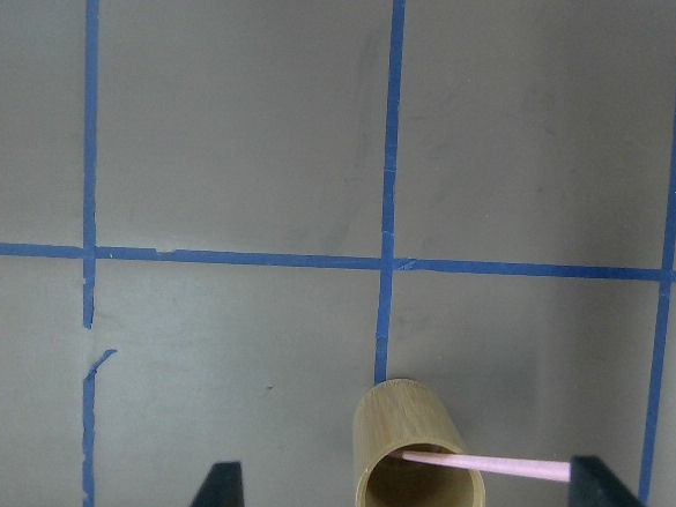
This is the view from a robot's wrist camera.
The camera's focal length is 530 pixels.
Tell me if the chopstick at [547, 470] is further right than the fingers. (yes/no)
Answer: yes
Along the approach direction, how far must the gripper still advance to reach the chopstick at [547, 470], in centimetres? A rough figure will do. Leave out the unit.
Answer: 10
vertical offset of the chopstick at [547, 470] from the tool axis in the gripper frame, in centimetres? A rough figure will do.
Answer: 4 down
